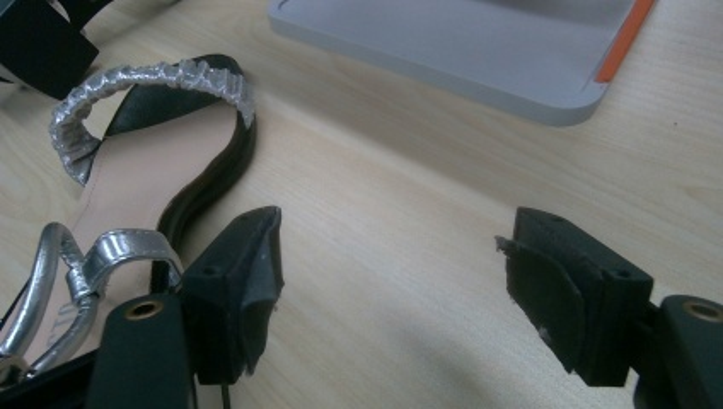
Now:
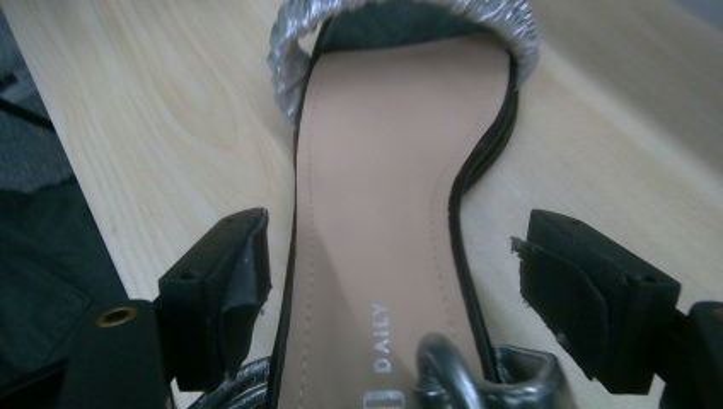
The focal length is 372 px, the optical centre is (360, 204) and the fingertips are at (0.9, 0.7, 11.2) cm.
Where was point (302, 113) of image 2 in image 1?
[89, 175]
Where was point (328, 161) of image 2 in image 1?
[103, 200]
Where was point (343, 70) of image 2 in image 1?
[123, 143]
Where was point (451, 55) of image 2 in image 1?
[201, 117]
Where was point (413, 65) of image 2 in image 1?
[175, 129]
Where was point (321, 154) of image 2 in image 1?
[99, 197]
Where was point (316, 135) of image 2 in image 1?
[98, 187]
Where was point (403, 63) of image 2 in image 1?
[169, 130]
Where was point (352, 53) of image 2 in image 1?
[131, 132]
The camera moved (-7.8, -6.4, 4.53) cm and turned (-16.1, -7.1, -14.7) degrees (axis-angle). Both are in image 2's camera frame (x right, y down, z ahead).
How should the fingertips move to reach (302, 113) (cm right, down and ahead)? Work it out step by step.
Same point in image 1: (89, 175)
Lens distortion: small
With the camera's turn undone = (89, 175) rotated by (16.1, 7.1, 14.7) degrees = (163, 7)
Parallax in x = 163 - 302 = -139 px
Pixels from centre = 163 - 360 = -197 px
Depth = (focal length * move right - pixels from centre * move ahead) / parallax = (372 * (-7.8) - (-197) * 4.53) / (-139) = (-2901.6 - (-892.41)) / (-139) = -2009.19 / (-139) = 14.5 cm
Right of the camera = (x - centre x) * depth / focal length = (302 - 360) * 14.5 / 372 = -2.3 cm
Down from the camera = (y - centre y) * depth / focal length = (113 - 204) * 14.5 / 372 = -3.5 cm
Offset = (right, down, depth) - fingertips = (-2.3, -3.5, 14.5) - (0.9, 0.7, 11.2) = (-3.2, -4.2, 3.3) cm
If I closed now, would that point be between the fingertips? no
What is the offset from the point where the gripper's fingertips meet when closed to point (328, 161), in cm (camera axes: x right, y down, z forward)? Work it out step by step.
Same point in image 1: (103, 200)
Lens distortion: small
With the camera's turn undone = (103, 200) rotated by (16.1, 7.1, 14.7) degrees = (174, 37)
Parallax in x = 174 - 328 = -154 px
Pixels from centre = 174 - 360 = -186 px
Depth = (focal length * move right - pixels from centre * move ahead) / parallax = (372 * (-7.8) - (-186) * 4.53) / (-154) = (-2901.6 - (-842.58)) / (-154) = -2059.02 / (-154) = 13.4 cm
Right of the camera = (x - centre x) * depth / focal length = (328 - 360) * 13.4 / 372 = -1.2 cm
Down from the camera = (y - centre y) * depth / focal length = (161 - 204) * 13.4 / 372 = -1.5 cm
Offset = (right, down, depth) - fingertips = (-1.2, -1.5, 13.4) - (0.9, 0.7, 11.2) = (-2.1, -2.2, 2.2) cm
If I closed now, would that point be between the fingertips? no
